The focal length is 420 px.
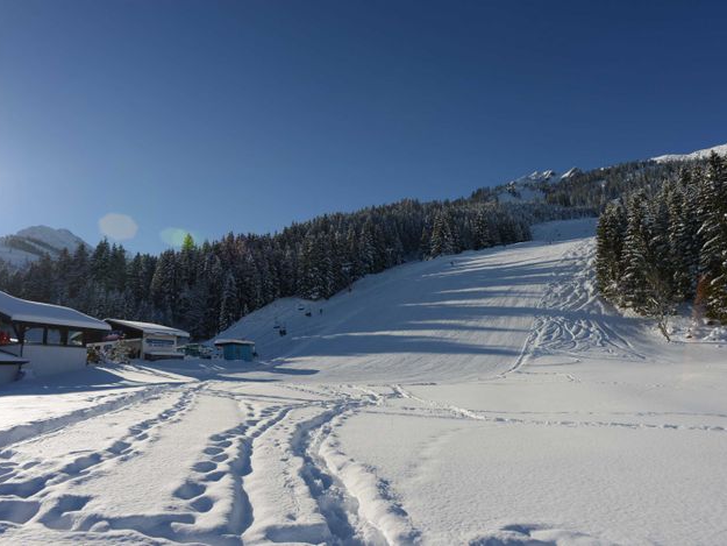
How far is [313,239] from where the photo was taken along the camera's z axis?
69.7m

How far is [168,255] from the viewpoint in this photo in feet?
253

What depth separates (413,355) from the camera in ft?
107

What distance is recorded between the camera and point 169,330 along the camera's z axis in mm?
38667

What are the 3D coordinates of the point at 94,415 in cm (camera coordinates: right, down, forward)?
(-605, 320, 938)

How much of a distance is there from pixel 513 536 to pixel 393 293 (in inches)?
2085

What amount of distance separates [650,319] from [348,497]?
3947 centimetres

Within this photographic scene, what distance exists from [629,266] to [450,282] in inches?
900

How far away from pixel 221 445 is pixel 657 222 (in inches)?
1674

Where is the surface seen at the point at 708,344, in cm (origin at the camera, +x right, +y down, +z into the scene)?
(2304, 475, 2760)

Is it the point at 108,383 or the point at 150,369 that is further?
the point at 150,369

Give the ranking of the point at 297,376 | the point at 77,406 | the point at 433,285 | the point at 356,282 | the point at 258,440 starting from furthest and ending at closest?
the point at 356,282, the point at 433,285, the point at 297,376, the point at 77,406, the point at 258,440

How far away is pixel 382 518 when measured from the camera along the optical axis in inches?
138

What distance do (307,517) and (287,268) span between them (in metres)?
69.7

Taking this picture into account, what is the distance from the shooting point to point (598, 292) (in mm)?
43023

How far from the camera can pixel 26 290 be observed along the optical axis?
68731 millimetres

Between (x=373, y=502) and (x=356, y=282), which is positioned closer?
(x=373, y=502)

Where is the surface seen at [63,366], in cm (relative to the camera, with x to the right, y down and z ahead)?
(-1709, 531, 2373)

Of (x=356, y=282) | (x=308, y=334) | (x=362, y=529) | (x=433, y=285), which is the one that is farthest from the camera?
(x=356, y=282)

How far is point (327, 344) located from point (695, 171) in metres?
40.8

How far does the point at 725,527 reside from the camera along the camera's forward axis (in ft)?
10.6

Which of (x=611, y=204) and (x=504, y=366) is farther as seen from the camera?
(x=611, y=204)

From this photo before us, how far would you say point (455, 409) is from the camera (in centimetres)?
1196
